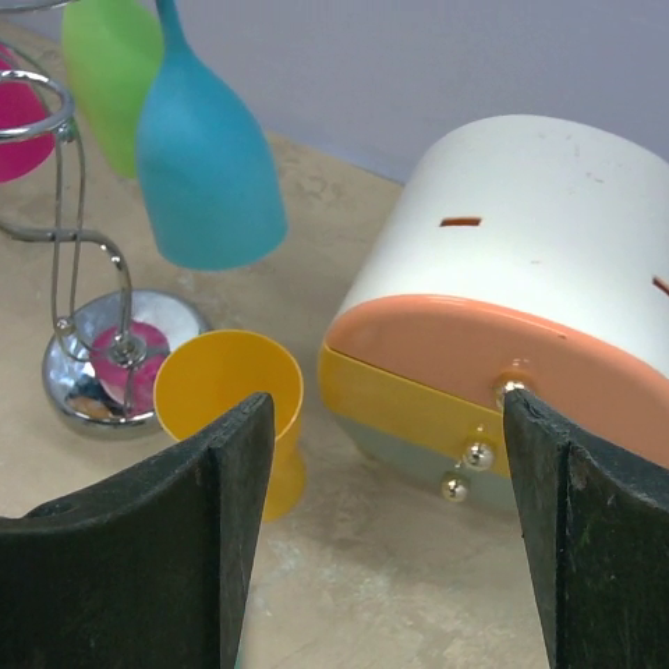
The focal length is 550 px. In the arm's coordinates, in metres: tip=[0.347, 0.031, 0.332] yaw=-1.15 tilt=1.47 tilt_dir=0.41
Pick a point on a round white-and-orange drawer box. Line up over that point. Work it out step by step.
Round white-and-orange drawer box: at (535, 258)
Where the gripper would land: (348, 591)
Error right in the picture: about 0.081 m
Error up in the picture: about 0.116 m
Picture right, in the arm's axes = (cos(yaw), sin(yaw)) = (cos(-1.15), sin(-1.15)) = (0.408, -0.913)
Picture up, in the arm's axes = (-sin(yaw), cos(yaw)) = (0.913, 0.408)
Move = error right * picture right + error up * picture up = 0.081 * (0.408, -0.913) + 0.116 * (0.913, 0.408) = (0.139, -0.027) m
New position = tip + move = (0.347, 0.031) + (0.139, -0.027) = (0.486, 0.004) m
Length of the move = sqrt(0.139^2 + (-0.027)^2) = 0.142 m
Lined up already (within 0.02 m)? 0.142 >= 0.02, so no
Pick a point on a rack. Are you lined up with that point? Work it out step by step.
Rack: at (95, 337)
Where the gripper would land: (348, 591)
Error right in the picture: about -0.234 m
Error up in the picture: about 0.199 m
Picture right, in the arm's axes = (cos(yaw), sin(yaw)) = (cos(-1.15), sin(-1.15)) = (0.408, -0.913)
Picture up, in the arm's axes = (-sin(yaw), cos(yaw)) = (0.913, 0.408)
Move = error right * picture right + error up * picture up = -0.234 * (0.408, -0.913) + 0.199 * (0.913, 0.408) = (0.086, 0.295) m
New position = tip + move = (0.347, 0.031) + (0.086, 0.295) = (0.433, 0.326) m
Length of the move = sqrt(0.086^2 + 0.295^2) = 0.307 m
Lined up (within 0.02 m)? 0.307 >= 0.02, so no
